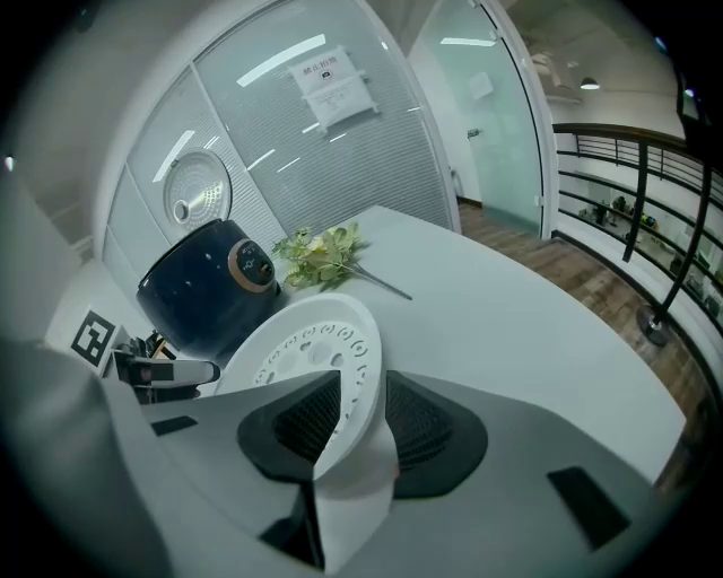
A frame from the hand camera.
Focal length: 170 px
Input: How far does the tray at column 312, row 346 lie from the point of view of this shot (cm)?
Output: 21.1 centimeters
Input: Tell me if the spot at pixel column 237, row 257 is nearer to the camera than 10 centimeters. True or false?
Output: false
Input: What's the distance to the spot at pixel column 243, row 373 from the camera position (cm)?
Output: 19.9 centimeters
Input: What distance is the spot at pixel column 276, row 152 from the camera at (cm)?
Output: 79.1 centimeters
